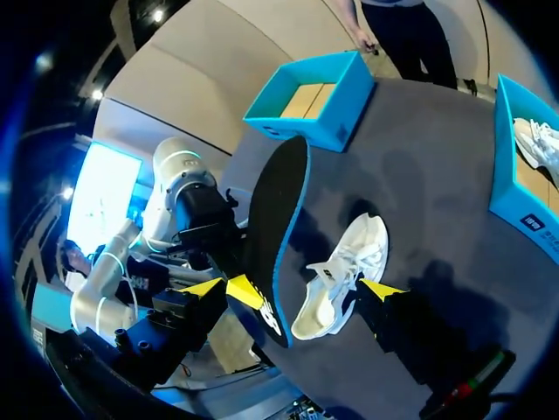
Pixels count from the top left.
Range to the spot at (355, 315)?
Answer:
Approximately 0.350 m.
How much farther from the camera is the spot at (178, 88) than the spot at (264, 266)?
Answer:
Approximately 0.988 m.
How far is the spot at (337, 129) from me, looking through this camera?
Answer:
Approximately 0.420 m.
Need depth of the spot at (307, 277) from the camera.
Answer:
Approximately 0.449 m.
I'd like to know which is nearer the camera: the spot at (249, 99) or the spot at (410, 183).
Answer:
The spot at (410, 183).
How far would I have to move to get from the spot at (410, 183) to the spot at (178, 88) in a straight line?
Answer:
Approximately 1.867 m.
